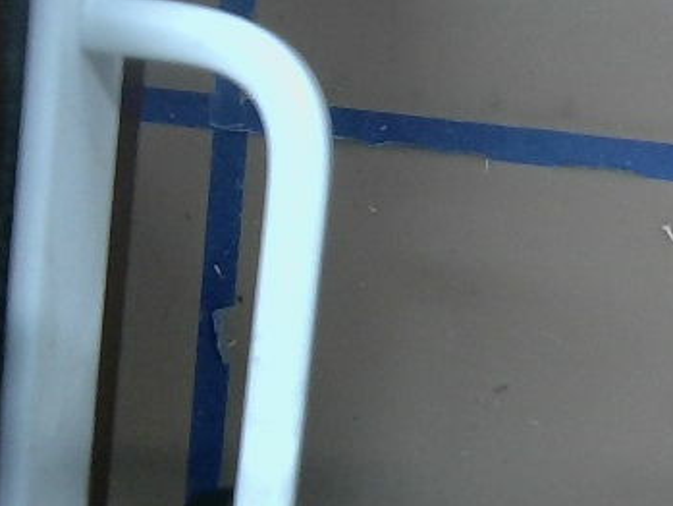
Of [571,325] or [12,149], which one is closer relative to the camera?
[12,149]

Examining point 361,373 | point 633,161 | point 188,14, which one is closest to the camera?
point 188,14

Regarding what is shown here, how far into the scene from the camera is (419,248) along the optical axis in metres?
0.244

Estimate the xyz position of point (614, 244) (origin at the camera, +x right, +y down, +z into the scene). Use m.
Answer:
(0.074, -0.002, 0.234)

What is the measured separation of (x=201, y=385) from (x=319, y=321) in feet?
0.129

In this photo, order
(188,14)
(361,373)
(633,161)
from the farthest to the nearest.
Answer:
(361,373) > (633,161) > (188,14)

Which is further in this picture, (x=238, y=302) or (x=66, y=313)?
(x=238, y=302)

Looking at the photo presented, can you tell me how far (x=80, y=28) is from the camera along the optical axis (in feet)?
0.353

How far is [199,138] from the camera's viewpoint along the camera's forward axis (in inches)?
9.90

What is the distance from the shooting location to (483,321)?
0.802 feet

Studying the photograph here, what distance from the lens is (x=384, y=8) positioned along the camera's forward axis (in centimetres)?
23.5

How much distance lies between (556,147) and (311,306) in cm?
13.6

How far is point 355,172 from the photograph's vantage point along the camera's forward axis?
0.802ft

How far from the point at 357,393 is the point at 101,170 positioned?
14.8 cm

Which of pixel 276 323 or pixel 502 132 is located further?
pixel 502 132

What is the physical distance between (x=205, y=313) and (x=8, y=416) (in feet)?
0.486

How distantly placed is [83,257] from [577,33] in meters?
0.153

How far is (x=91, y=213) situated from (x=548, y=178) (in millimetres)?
144

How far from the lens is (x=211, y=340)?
261mm

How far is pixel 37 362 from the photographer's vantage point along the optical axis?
0.367 ft

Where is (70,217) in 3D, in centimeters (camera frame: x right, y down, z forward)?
(-3.2, -0.5, 11.5)

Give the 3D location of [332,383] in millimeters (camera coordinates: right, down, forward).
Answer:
(-1, 36, 256)

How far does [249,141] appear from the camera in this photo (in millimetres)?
249
